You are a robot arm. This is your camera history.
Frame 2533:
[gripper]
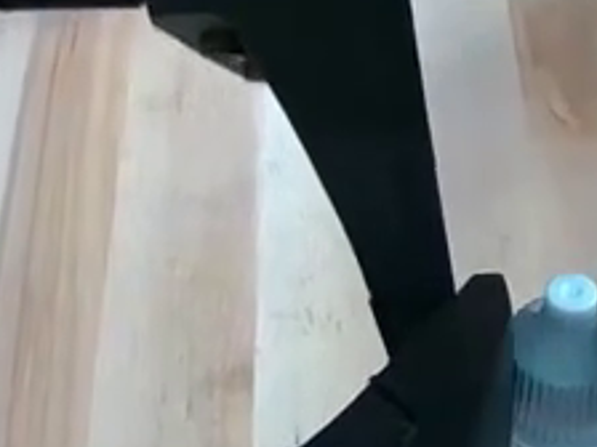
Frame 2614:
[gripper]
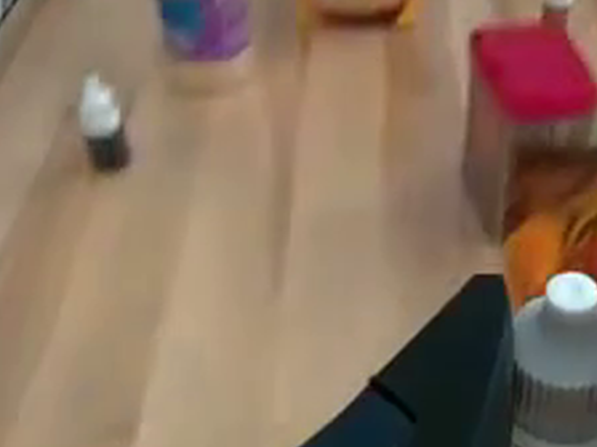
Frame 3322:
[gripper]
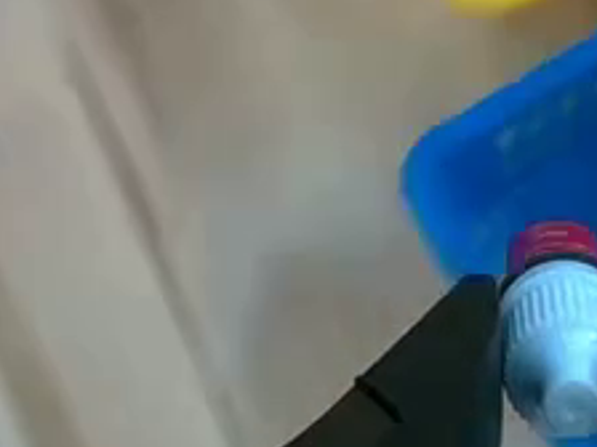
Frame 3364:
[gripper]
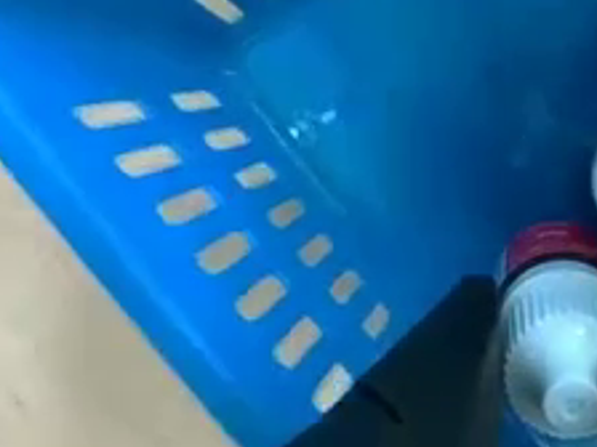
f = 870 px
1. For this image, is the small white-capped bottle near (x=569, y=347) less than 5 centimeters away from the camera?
no
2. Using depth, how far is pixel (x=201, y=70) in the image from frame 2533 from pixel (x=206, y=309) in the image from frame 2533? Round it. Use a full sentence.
The 3D distance between pixel (x=201, y=70) in the image from frame 2533 and pixel (x=206, y=309) in the image from frame 2533 comes to 9 centimeters.
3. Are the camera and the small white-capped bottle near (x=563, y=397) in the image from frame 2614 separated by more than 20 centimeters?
no
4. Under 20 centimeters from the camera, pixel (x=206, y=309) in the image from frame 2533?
no
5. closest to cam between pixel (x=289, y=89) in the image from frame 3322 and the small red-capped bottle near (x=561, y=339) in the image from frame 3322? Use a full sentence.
Between pixel (x=289, y=89) in the image from frame 3322 and the small red-capped bottle near (x=561, y=339) in the image from frame 3322, the one that comes first in depth is the small red-capped bottle near (x=561, y=339) in the image from frame 3322.
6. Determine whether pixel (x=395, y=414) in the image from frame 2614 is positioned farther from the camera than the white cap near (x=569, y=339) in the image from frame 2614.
no
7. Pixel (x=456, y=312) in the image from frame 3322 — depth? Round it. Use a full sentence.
Pixel (x=456, y=312) in the image from frame 3322 sits 9 centimeters from the camera.
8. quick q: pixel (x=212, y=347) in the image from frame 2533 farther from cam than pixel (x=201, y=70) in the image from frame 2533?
no
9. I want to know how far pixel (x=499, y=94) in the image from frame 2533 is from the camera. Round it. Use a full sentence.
Seen from the camera, pixel (x=499, y=94) in the image from frame 2533 lies at a depth of 29 centimeters.
